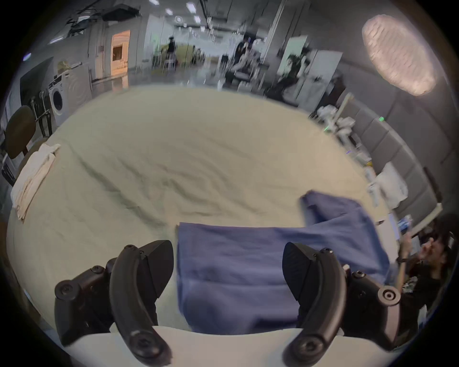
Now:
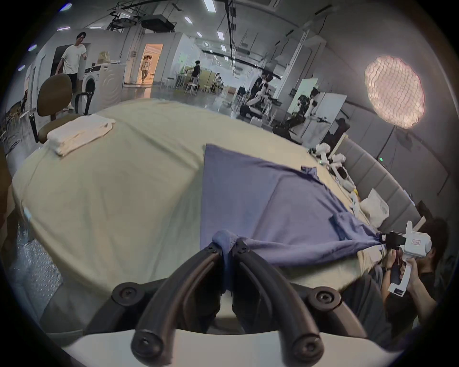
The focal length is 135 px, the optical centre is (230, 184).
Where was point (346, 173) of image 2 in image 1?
[357, 140]
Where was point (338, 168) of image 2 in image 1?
[349, 136]
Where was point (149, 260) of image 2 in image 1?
out of view
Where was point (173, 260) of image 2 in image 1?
out of view
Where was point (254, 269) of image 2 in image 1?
on the gripper
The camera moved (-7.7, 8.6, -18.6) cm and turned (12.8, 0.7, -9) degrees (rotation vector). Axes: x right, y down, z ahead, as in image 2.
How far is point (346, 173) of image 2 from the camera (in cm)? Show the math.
Same point in image 1: (357, 140)
Lens distortion: too large to triangulate
Depth: about 83.0 cm
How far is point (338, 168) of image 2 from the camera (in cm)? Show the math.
Same point in image 1: (349, 136)
Lens distortion: too large to triangulate
Depth: about 89.8 cm
